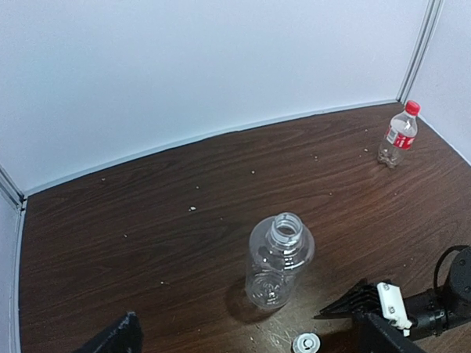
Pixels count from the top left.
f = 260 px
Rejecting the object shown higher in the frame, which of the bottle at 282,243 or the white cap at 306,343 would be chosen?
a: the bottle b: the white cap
b: the white cap
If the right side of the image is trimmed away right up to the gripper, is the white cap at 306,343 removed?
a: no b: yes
b: yes
